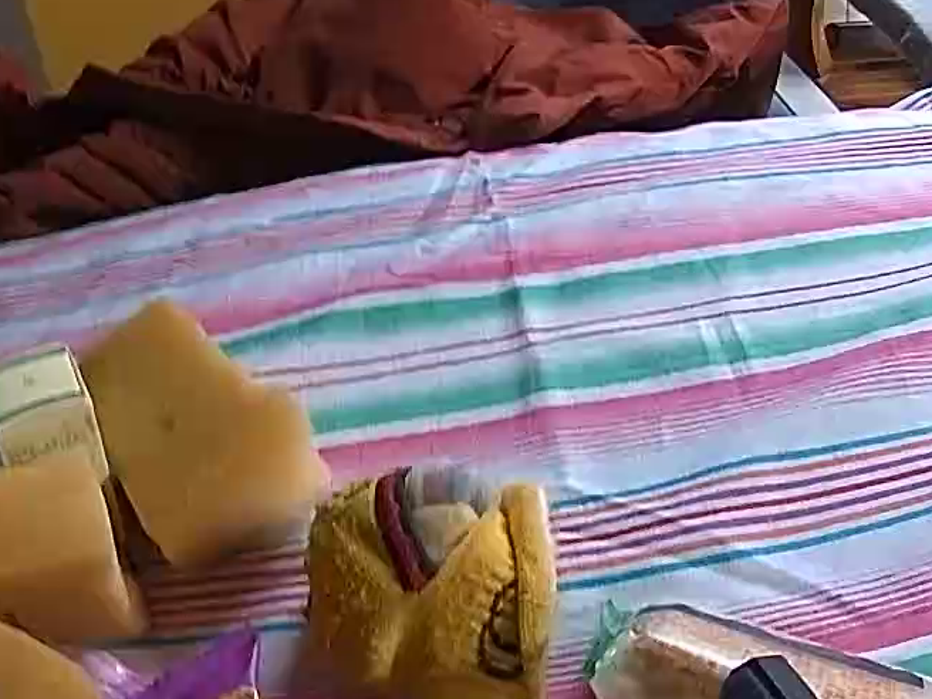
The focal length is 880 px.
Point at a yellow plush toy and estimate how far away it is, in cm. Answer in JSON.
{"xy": [429, 573], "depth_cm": 20.9}
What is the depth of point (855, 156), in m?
0.351
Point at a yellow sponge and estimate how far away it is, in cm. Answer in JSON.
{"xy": [19, 540], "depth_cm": 21.6}
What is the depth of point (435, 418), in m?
0.302
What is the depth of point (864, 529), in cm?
23.2
